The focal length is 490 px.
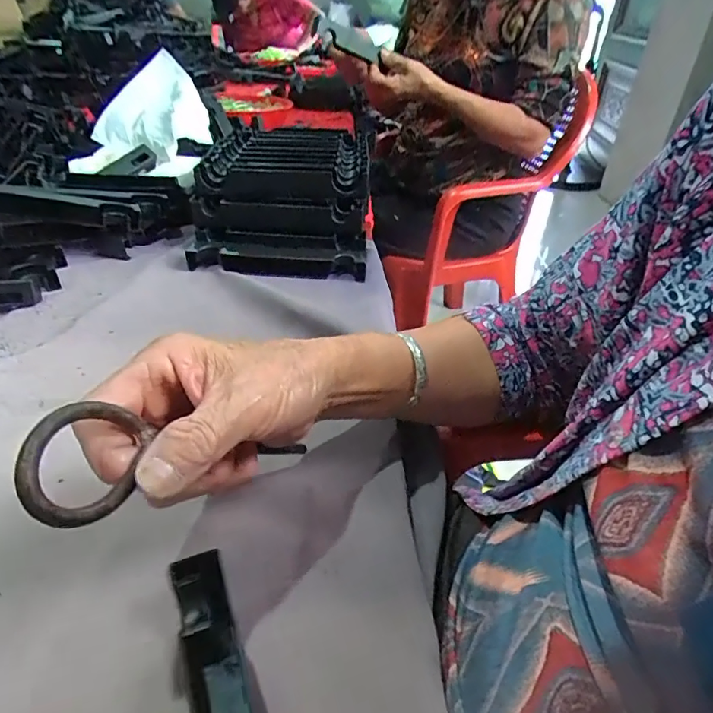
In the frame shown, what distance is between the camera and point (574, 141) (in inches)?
36.78

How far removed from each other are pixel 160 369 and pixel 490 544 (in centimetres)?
23.1

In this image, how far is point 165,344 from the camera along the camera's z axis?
21.9 centimetres

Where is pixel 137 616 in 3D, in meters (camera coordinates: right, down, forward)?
(-0.109, 0.129, 0.246)

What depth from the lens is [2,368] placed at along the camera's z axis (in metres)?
0.40

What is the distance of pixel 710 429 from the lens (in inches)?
7.37

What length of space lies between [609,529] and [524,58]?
89.8 centimetres

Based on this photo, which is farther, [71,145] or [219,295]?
[71,145]

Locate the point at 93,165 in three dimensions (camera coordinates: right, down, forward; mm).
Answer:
(-380, -277, 715)

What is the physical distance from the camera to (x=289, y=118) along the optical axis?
1128 millimetres

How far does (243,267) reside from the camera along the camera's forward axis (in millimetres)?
542

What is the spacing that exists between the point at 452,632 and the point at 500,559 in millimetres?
52

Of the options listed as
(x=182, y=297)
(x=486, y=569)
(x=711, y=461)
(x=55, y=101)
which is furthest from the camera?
(x=55, y=101)

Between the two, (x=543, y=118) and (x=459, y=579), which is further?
(x=543, y=118)

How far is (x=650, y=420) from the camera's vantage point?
0.21 meters

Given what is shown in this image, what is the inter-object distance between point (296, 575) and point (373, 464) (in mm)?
89

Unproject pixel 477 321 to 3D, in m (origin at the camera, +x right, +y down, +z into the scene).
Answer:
(0.089, -0.026, 0.363)

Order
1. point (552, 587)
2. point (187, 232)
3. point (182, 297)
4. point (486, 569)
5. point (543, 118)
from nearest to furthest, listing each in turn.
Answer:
1. point (552, 587)
2. point (486, 569)
3. point (182, 297)
4. point (187, 232)
5. point (543, 118)

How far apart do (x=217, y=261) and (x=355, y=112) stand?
4.104 feet

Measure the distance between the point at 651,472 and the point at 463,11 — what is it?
979mm

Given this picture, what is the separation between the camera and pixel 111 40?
1343mm

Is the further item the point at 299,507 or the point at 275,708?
the point at 299,507

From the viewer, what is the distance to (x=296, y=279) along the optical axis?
53.8 cm
